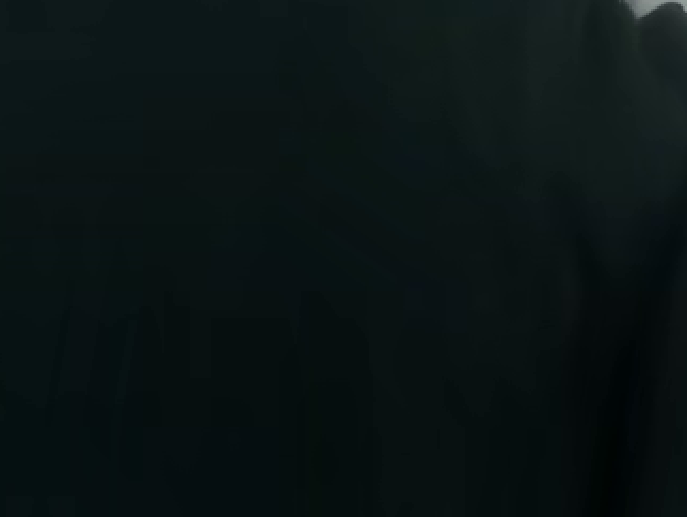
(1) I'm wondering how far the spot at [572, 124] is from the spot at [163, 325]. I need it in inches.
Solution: 4.1 in.
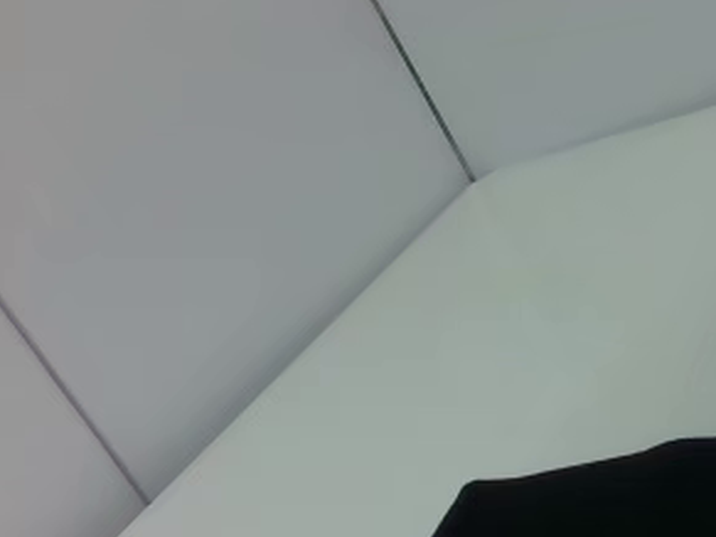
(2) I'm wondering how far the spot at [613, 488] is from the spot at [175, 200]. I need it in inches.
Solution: 18.6 in.
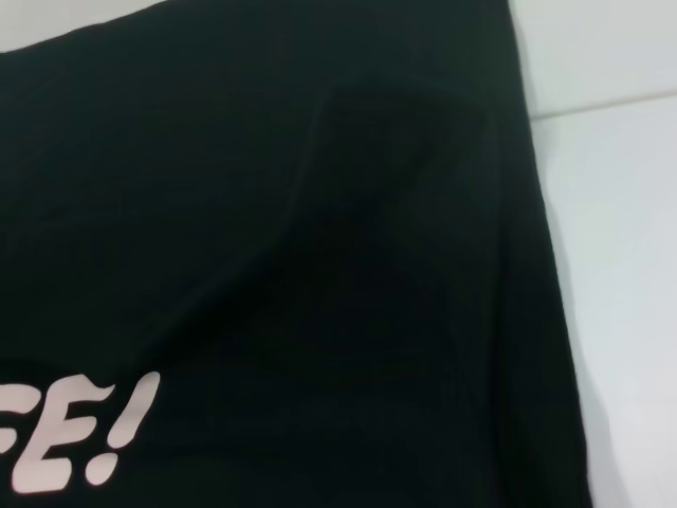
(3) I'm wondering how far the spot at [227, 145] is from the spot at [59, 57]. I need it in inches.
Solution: 8.1 in.
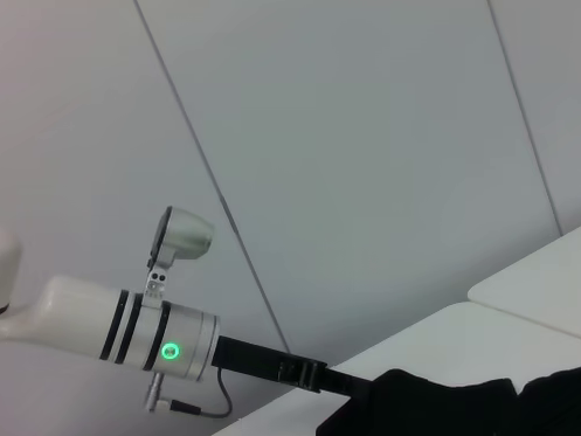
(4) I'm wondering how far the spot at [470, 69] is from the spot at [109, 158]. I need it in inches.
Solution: 17.6 in.
